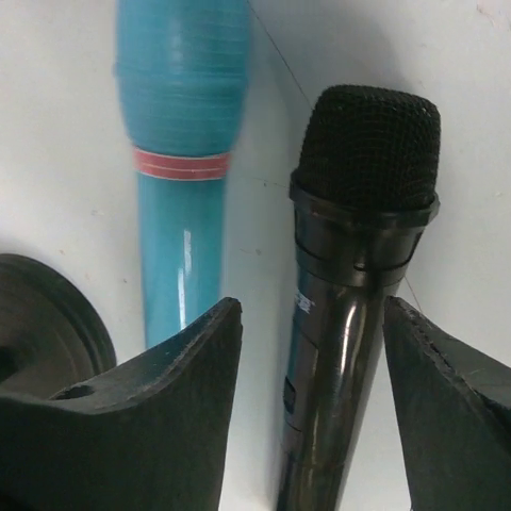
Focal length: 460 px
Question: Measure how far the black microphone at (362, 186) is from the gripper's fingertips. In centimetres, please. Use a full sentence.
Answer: The gap from the gripper tips to the black microphone is around 4.3 cm.

